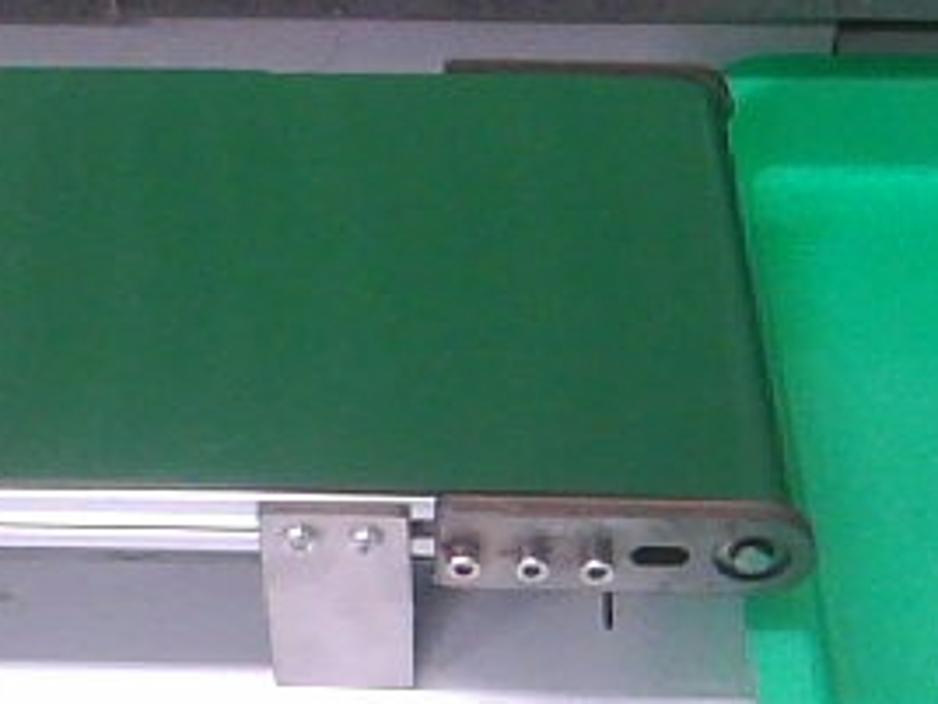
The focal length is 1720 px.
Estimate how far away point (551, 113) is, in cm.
47.0
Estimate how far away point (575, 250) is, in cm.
43.0
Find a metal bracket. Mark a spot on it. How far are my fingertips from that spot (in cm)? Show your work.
Where the fingertips would meet: at (400, 615), depth: about 11.7 cm
Metal bracket: at (334, 558), depth: about 38.4 cm
Ahead = object depth - fingertip depth = 38.4 - 11.7 = 26.7 cm
Right of the fingertips: about -0.8 cm
Down from the fingertips: about 6.1 cm
Straight-line distance = sqrt(ahead^2 + right^2 + down^2) = sqrt(26.7^2 + (-0.8)^2 + 6.1^2) = 27.4 cm
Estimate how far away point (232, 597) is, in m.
0.44
